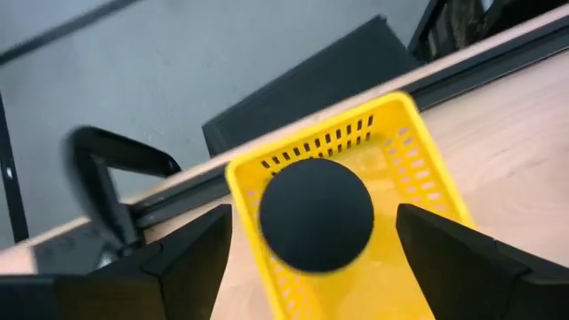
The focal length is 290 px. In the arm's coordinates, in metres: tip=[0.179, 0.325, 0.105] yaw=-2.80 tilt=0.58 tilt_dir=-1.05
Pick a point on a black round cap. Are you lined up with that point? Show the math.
Black round cap: pixel (316, 207)
Where the gripper would land: (314, 214)
Offset right in the image ≈ 0.001 m
Offset up in the image ≈ 0.003 m
Image right, in the arm's axes = (cos(yaw), sin(yaw)) = (cos(-2.80), sin(-2.80)) = (-0.942, -0.335)
Image up, in the arm's axes = (-sin(yaw), cos(yaw)) = (0.335, -0.942)
Move = offset right × image right + offset up × image up = 0.001 × (-0.942, -0.335) + 0.003 × (0.335, -0.942) = (0.000, -0.003) m
Goal = tip + move = (0.179, 0.325) + (0.000, -0.003) = (0.179, 0.322) m
Distance to move = √(0.000² + (-0.003)²) = 0.003 m
Lined up (within 0.02 m)? 0.003 < 0.02, so yes
